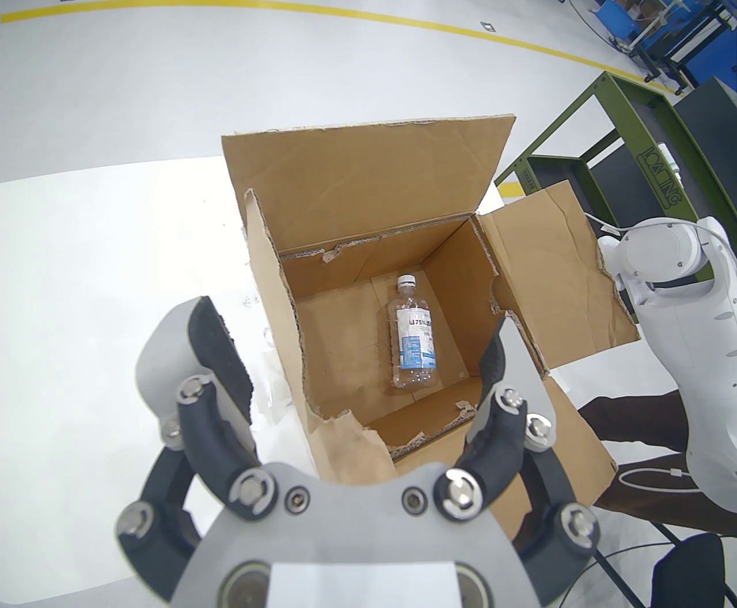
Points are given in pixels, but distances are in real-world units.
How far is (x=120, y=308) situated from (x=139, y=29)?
178.3 centimetres

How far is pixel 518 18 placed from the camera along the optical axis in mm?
2381

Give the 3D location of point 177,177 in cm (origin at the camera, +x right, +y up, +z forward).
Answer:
(-30.7, 21.8, 45.1)

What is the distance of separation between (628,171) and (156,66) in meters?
2.174

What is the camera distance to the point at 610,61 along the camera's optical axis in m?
2.774

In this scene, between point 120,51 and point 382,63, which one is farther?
point 382,63

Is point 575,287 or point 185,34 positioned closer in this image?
point 575,287

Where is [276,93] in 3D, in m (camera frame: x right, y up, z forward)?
(-0.409, 1.056, 1.319)

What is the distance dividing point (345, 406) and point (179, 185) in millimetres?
454

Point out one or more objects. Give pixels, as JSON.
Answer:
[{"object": "clear bottle", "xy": [411, 339]}]

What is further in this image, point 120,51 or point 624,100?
point 120,51

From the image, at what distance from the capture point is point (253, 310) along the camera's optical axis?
426mm

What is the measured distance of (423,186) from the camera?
30.6cm

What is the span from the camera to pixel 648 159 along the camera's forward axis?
620 mm

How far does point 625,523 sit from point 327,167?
6.227ft

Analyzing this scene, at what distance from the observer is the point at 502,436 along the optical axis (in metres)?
0.076

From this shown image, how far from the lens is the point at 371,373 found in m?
0.444

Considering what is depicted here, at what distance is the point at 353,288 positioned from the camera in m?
0.476
